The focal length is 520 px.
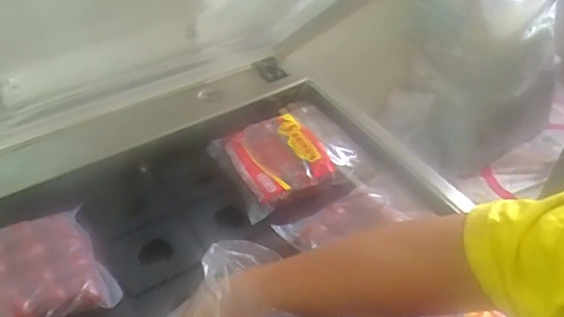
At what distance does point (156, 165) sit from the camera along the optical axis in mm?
641

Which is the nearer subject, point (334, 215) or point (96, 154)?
point (334, 215)

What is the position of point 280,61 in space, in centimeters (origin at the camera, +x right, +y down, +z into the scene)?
(-0.3, -13.5, 71.3)

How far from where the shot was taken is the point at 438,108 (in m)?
1.552

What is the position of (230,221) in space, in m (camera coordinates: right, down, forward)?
(-0.059, 0.072, 0.593)

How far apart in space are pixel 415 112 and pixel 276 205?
1.072 meters

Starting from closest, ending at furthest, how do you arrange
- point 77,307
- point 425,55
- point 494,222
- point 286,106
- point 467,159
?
point 494,222, point 77,307, point 286,106, point 425,55, point 467,159

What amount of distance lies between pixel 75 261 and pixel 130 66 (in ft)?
0.906

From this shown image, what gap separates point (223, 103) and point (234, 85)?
0.030 meters

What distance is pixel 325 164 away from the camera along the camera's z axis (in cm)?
62.7

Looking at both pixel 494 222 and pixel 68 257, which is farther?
pixel 68 257

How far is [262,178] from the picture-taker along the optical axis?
23.99 inches

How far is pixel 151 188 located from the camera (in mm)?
618

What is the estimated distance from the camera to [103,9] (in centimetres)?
65.3

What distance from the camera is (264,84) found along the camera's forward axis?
2.402ft

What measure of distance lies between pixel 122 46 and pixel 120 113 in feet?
0.290

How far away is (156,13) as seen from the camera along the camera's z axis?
2.125ft

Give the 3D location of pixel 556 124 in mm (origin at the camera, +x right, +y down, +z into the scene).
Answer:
(1014, -127, 1903)

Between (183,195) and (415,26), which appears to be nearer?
(183,195)

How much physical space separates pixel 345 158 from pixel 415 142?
3.486 ft

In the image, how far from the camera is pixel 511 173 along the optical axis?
165.7cm

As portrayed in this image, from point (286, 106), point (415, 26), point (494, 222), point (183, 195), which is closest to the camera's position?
point (494, 222)
